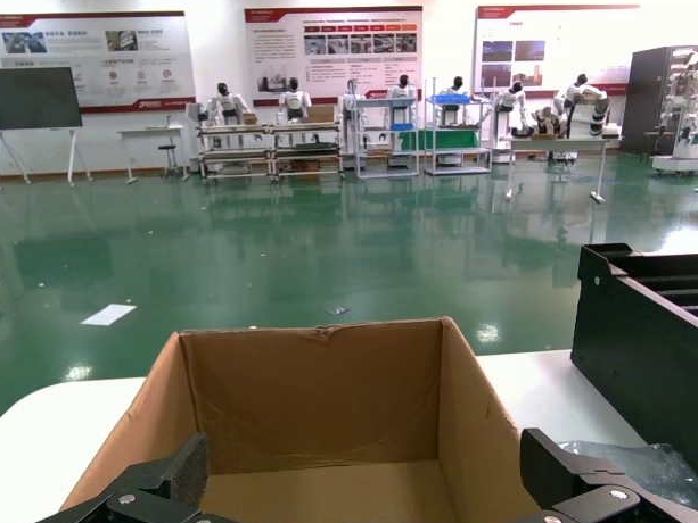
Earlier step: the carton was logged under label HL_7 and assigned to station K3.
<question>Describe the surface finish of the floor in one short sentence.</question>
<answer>The floor is smooth, glossy green and shows reflections.</answer>
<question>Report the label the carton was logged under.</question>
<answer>The carton was logged under label HL_7.</answer>
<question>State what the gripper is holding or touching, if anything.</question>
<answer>The gripper does not appear to be holding anything.</answer>
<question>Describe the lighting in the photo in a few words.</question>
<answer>Bright indoor lighting, slightly overexposed.</answer>
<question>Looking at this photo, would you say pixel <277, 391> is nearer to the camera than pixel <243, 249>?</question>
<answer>Yes</answer>
